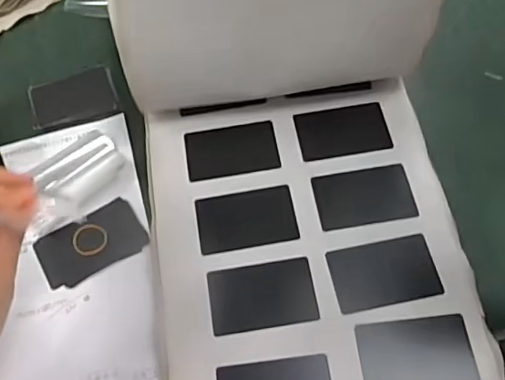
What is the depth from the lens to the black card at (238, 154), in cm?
49.1
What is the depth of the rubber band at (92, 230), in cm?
49.4
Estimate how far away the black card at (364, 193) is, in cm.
46.3
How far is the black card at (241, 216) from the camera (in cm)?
45.8
